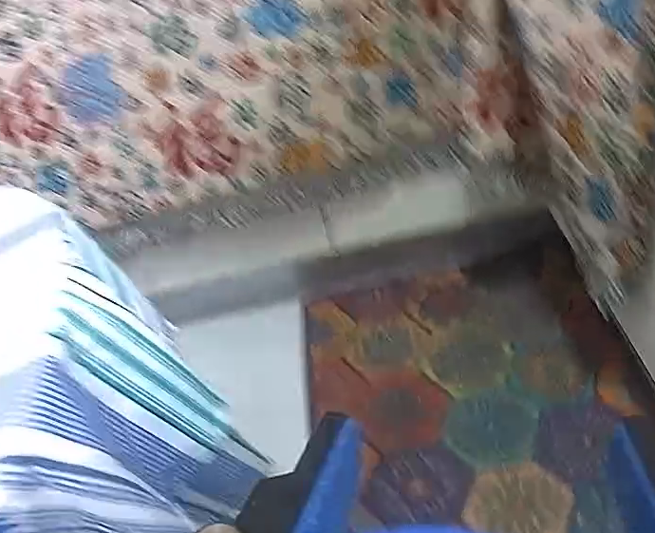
Comparing the point at (313, 476) and the point at (626, 361), the smaller distance from the camera belongs to the point at (313, 476).
Relative to the camera, the point at (564, 459) sits at a depth of 647mm.
The camera sees the point at (89, 320) at a depth of 389mm.
The point at (549, 104) is at a depth of 551mm.
